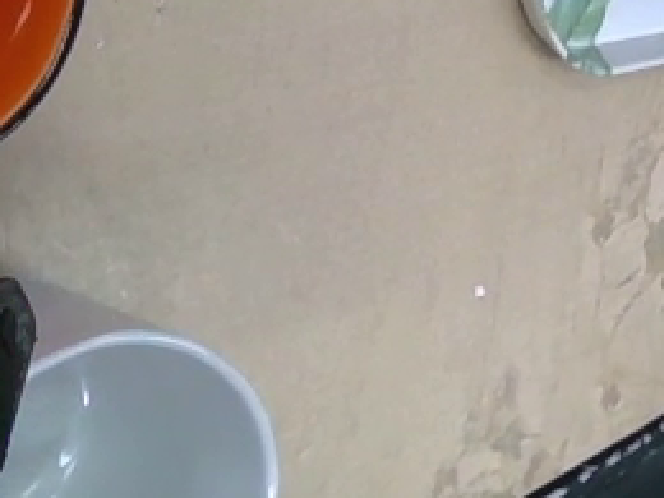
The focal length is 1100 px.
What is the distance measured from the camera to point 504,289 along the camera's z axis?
44.9 cm

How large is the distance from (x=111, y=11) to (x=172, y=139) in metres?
0.044

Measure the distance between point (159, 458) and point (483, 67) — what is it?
0.667ft

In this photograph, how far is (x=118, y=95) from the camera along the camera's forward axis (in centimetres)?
33.0

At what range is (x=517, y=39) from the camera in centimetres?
43.1

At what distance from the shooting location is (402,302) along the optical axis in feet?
1.360

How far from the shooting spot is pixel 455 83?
0.414 metres

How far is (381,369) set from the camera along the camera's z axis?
414mm

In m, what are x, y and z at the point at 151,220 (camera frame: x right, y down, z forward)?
(-0.054, -0.010, 0.344)

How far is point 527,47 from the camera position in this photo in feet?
1.431

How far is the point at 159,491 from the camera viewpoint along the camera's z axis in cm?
30.0

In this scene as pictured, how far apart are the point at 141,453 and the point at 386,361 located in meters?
0.130

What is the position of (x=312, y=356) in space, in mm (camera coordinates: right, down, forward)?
(-6, 36, 393)

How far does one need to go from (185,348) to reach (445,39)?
198mm

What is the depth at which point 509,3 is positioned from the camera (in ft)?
1.395

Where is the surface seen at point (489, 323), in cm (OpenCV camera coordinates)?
(6.4, 2.9, 44.6)
